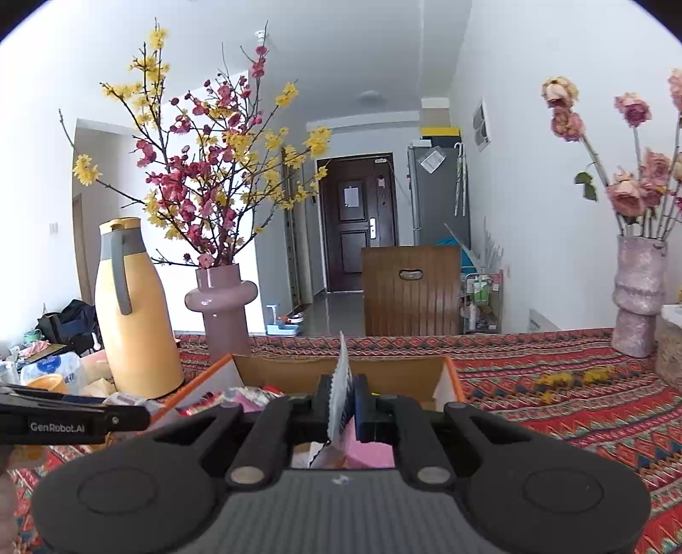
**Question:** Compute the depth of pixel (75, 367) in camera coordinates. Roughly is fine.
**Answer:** That's 42 centimetres.

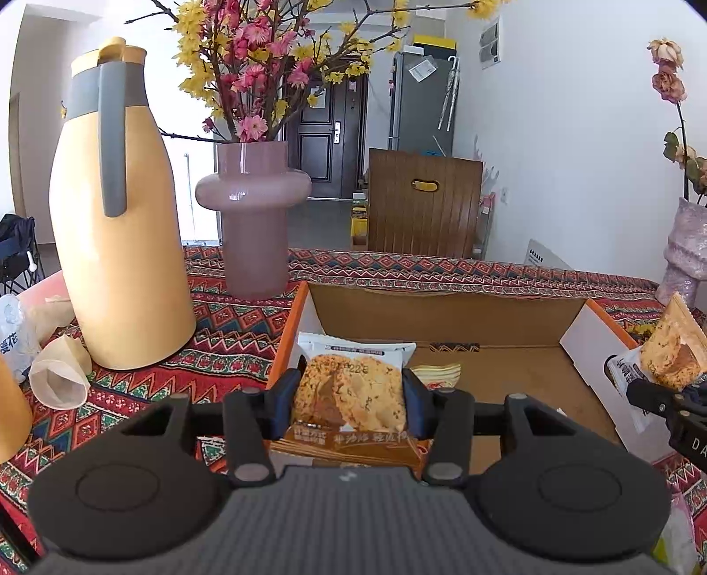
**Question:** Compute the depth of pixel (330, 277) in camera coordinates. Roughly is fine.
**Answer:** That's 50 centimetres.

